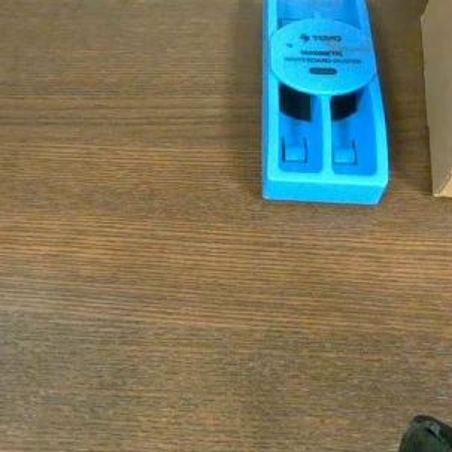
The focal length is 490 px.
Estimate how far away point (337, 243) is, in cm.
21.6
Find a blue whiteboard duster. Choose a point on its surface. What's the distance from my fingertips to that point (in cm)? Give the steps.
Where the fingertips would meet: pixel (163, 441), depth ≈ 9.5 cm
Blue whiteboard duster: pixel (324, 118), depth ≈ 22.1 cm
Ahead = object depth - fingertip depth = 22.1 - 9.5 = 12.6 cm
Right of the fingertips ≈ 7.2 cm
Down from the fingertips ≈ -10.3 cm
Straight-line distance = √(ahead² + right² + down²) = √(12.6² + 7.2² + (-10.3)²) = 17.8 cm
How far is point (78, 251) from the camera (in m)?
0.221
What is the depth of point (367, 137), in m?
0.221
